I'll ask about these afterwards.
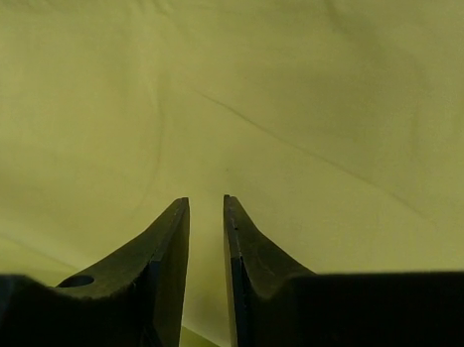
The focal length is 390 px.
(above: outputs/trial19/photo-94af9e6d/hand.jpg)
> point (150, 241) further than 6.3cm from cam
yes
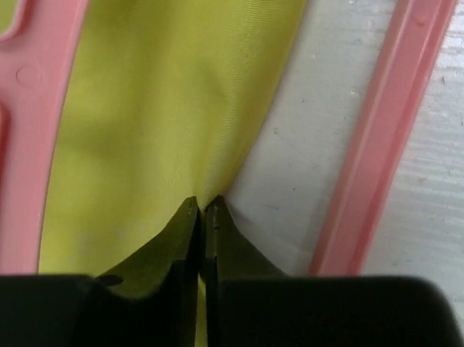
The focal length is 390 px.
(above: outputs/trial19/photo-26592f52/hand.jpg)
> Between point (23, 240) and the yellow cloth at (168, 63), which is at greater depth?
yellow cloth at (168, 63)
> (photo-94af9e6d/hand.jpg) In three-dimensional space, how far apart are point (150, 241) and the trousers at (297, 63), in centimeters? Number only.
12.4
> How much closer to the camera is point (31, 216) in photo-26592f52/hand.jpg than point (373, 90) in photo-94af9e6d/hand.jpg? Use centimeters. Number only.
6.2
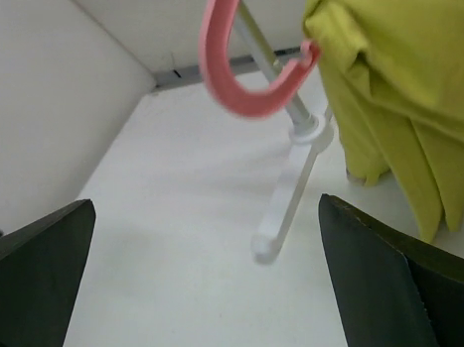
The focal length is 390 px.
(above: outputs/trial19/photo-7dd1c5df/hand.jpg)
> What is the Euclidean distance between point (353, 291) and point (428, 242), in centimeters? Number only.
28.4
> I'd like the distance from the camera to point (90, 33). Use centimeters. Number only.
91.0
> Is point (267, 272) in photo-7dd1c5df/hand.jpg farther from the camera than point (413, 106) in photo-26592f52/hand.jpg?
yes
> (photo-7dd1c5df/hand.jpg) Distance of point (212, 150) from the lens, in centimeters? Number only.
67.9
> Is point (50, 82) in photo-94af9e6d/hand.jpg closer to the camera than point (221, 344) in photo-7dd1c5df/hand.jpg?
yes
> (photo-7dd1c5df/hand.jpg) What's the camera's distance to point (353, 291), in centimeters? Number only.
11.7
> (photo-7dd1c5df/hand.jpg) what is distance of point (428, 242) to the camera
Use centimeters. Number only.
36.1
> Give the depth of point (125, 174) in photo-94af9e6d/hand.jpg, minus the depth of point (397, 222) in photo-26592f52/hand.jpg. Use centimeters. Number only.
9.1
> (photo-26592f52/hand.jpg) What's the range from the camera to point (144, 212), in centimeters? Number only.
15.5
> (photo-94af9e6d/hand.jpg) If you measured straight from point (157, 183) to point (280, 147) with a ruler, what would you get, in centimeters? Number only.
6.9
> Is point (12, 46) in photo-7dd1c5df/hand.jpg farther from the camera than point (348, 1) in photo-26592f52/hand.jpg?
yes
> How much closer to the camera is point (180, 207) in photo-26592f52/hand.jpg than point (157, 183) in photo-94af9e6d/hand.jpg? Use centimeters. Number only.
8.0
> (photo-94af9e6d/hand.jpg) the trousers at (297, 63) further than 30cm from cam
no
